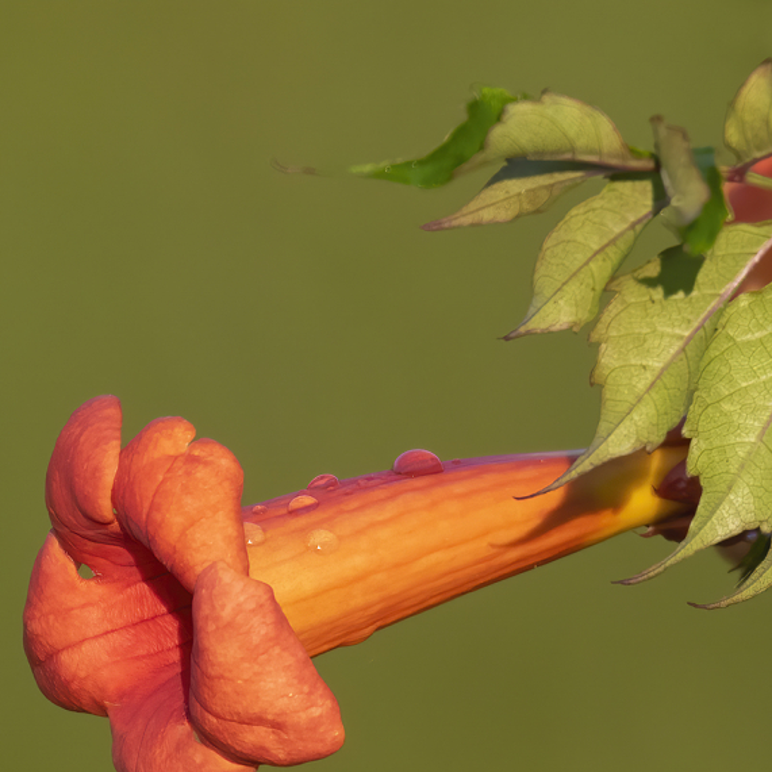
Q: I'm trying to tell which is farther from the camera, the green leaf at (756, 398) or the surface at (60, 679).
A: It would be the surface at (60, 679).
Q: What's the depth of the surface at (92, 682) in this frame?
A: Around 17.6 cm.
Q: Estimate how far from the lens the flower petal at (256, 676) is.
A: Somewhere near 14.6 cm.
Q: how far the green leaf at (756, 398) from the surface at (733, 334)
A: I'd say 0.6 cm.
